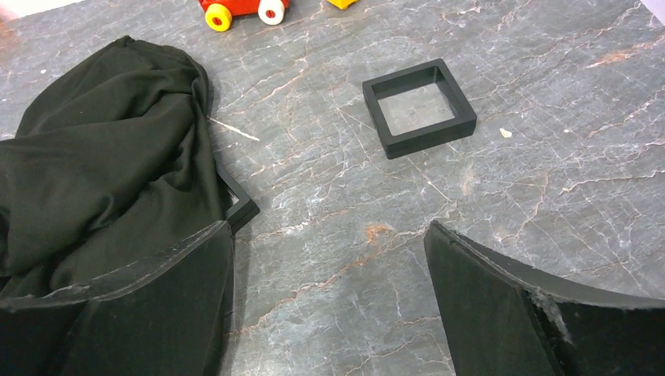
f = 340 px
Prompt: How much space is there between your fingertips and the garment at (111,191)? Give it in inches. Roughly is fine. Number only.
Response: 7

